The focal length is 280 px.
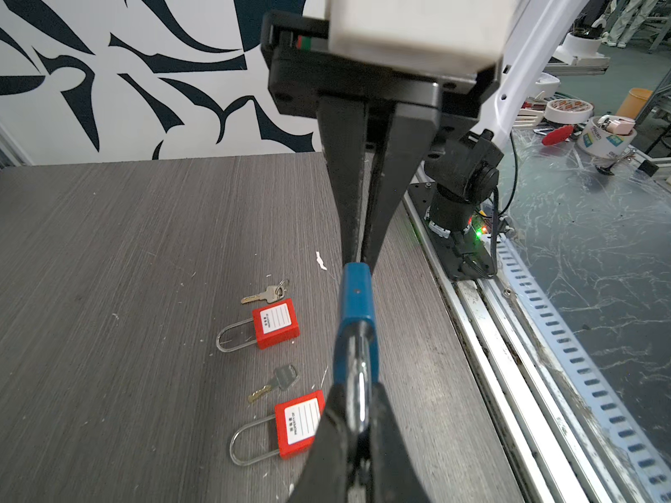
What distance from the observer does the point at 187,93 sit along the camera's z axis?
55.4 cm

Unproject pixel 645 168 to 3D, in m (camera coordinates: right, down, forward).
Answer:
(0.625, -0.155, 0.515)

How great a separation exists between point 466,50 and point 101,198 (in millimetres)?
612

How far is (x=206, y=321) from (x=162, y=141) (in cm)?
45.0

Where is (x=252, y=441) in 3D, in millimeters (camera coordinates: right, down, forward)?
(-74, 161, 268)

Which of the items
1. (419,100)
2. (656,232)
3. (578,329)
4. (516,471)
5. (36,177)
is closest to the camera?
(419,100)

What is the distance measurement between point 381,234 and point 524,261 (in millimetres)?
365

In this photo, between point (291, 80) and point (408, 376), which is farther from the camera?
point (408, 376)

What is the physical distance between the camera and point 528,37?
0.891 feet

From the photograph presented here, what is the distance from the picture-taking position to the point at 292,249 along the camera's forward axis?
418mm

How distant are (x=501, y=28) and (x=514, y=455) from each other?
0.335 meters

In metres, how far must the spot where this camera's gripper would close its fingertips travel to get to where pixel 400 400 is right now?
0.220

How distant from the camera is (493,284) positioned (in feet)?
1.197

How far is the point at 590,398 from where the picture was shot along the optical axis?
275 mm

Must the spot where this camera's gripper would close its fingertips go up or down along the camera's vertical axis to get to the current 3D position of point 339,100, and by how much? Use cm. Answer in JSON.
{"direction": "up", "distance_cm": 10.3}

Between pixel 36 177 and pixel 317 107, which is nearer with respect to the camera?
pixel 317 107

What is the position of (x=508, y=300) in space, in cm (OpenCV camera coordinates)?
(22.3, 5.8, 34.9)

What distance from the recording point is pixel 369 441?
7.3 centimetres

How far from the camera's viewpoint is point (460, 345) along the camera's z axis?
1.047 feet

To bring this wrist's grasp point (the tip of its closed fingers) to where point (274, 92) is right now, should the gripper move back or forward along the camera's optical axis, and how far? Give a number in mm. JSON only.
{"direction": "forward", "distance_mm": 22}

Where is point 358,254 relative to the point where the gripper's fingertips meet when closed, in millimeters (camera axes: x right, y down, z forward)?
(6, -46, 47)

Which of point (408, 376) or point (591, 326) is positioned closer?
point (408, 376)

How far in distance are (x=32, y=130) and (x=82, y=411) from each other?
56.8 cm

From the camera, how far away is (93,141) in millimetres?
601

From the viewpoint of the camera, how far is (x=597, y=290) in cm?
35.4

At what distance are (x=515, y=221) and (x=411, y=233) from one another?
177 mm

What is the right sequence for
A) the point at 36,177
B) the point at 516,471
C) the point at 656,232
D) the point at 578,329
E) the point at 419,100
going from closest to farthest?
the point at 419,100, the point at 516,471, the point at 578,329, the point at 656,232, the point at 36,177
